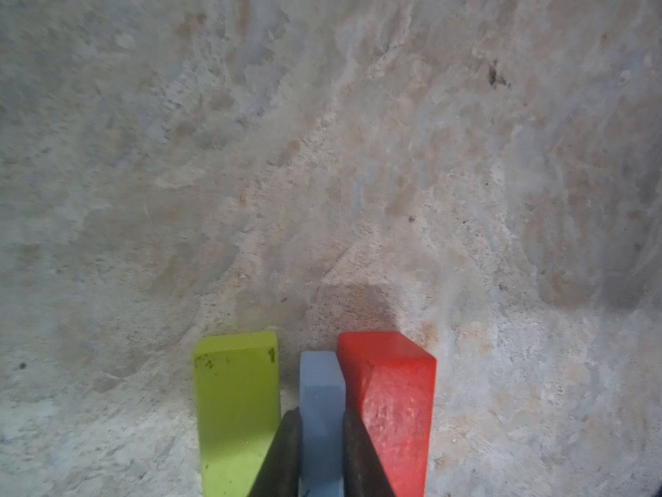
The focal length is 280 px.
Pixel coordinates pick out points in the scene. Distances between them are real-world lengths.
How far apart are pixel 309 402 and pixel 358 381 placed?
0.061 ft

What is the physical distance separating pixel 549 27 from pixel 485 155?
0.062m

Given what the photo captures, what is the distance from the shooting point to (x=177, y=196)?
10.2 cm

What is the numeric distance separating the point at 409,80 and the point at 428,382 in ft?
0.370

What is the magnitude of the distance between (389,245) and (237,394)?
82mm

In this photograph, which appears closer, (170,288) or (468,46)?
(170,288)

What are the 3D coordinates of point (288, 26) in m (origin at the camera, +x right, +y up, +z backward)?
(-0.017, 0.078, -0.109)

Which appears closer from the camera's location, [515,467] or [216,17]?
[216,17]

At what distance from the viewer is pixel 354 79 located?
0.382 feet

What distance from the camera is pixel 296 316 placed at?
0.115 meters

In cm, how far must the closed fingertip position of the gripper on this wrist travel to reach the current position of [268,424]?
2.0

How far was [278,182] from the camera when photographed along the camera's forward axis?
0.363ft

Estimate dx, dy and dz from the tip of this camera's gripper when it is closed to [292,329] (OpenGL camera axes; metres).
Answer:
(-0.011, 0.024, -0.024)

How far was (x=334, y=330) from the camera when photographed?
120 millimetres

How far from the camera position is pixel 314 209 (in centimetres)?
11.5

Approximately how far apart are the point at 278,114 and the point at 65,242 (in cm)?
8.7

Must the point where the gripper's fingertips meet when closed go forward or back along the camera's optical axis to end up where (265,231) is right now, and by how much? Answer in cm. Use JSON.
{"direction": "forward", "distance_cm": 2.0}

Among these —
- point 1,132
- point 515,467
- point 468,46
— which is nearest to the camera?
point 1,132

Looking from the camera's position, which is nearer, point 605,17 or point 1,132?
point 1,132

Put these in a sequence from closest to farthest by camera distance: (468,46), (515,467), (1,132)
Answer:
(1,132) < (468,46) < (515,467)

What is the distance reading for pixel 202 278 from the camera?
0.105 metres

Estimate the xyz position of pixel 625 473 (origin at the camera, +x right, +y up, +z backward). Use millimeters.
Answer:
(182, -130, -172)

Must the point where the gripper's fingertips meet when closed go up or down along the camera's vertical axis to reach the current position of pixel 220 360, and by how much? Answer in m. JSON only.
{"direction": "up", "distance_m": 0.019}

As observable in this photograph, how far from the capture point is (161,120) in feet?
0.326

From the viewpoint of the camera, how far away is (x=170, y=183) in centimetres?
10.1

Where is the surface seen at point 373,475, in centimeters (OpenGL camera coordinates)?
(1.0, -4.9, -6.2)
